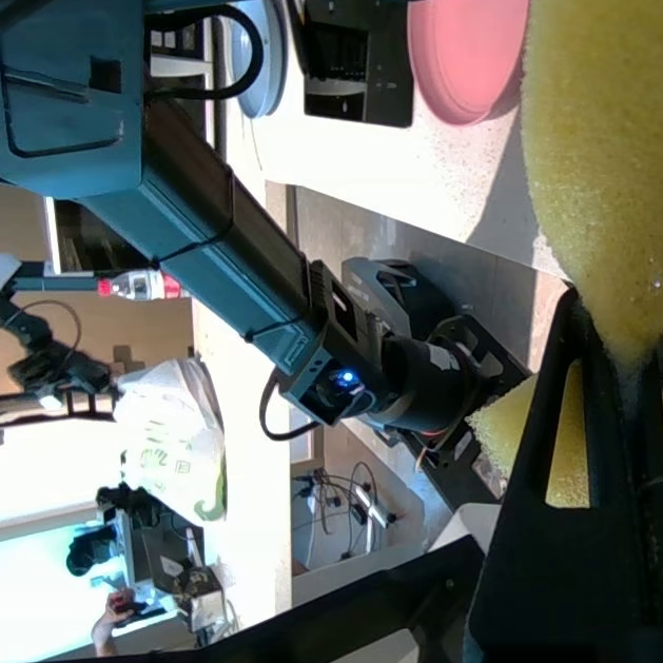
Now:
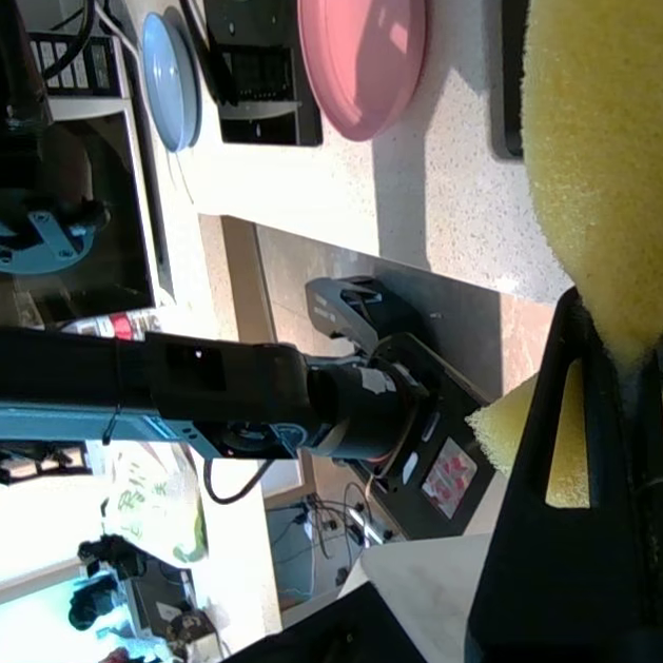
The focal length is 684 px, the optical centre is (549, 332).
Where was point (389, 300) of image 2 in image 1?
[423, 287]
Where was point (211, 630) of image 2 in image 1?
[217, 588]
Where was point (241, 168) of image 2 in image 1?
[322, 140]
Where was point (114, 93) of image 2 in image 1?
[197, 55]
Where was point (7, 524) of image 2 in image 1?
[27, 461]
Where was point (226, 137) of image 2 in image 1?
[308, 110]
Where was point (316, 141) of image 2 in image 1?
[405, 123]
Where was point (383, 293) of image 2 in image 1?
[417, 279]
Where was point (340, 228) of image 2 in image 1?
[420, 209]
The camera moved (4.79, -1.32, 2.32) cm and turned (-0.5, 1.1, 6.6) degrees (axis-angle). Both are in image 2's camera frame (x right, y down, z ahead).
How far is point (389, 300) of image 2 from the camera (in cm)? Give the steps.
Same point in image 1: (423, 287)
Lens distortion: small
Without the rotation = (423, 287) rotated by (0.5, -1.1, -6.6) degrees = (405, 296)
Disparity in x = 405 - 389 = 16 px
Pixels from centre = 405 - 549 = -144 px
Depth = (focal length * move right - pixels from centre * move ahead) / disparity = (684 * 4.79 - (-144) * 2.32) / 16 = (3276.36 - (-334.08)) / 16 = 3610.44 / 16 = 225.7 cm
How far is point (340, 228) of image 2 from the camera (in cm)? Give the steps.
Same point in image 1: (420, 209)
Lens distortion: small
Without the rotation = (420, 209) rotated by (0.5, -1.1, -6.6) degrees = (392, 219)
Disparity in x = 392 - 340 = 52 px
Pixels from centre = 392 - 549 = -157 px
Depth = (focal length * move right - pixels from centre * move ahead) / disparity = (684 * 4.79 - (-157) * 2.32) / 52 = (3276.36 - (-364.24)) / 52 = 3640.6 / 52 = 70.0 cm
